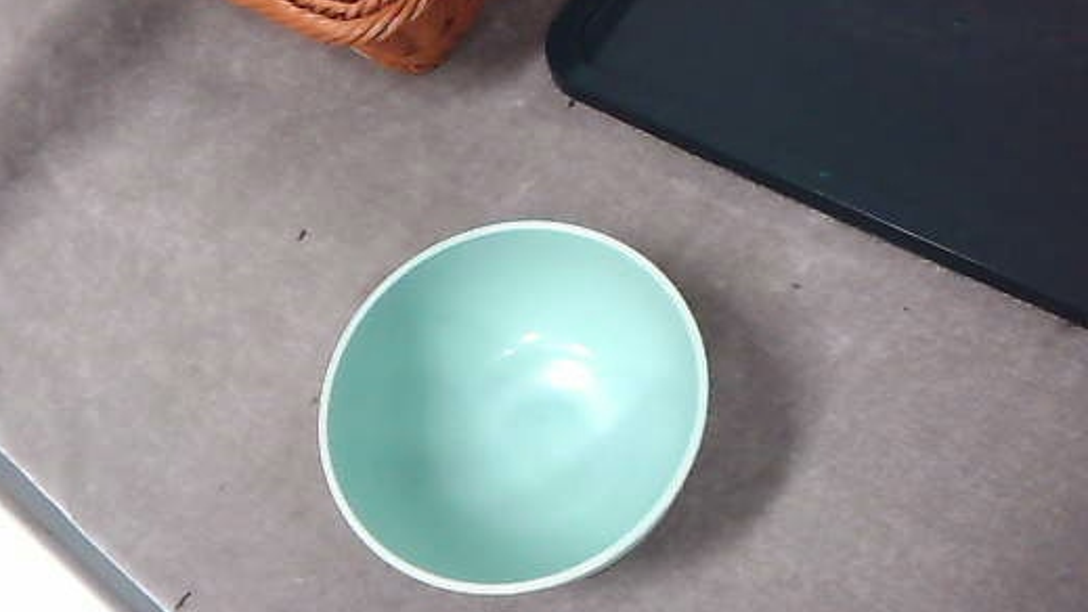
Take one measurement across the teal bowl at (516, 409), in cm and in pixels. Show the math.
Actual span ≈ 12.4 cm
Edge pixels: (321, 408), (707, 408)
Span in pixels = 707 − 321 = 386 px
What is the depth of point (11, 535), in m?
0.395
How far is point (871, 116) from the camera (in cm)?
32.8
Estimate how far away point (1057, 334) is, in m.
0.290
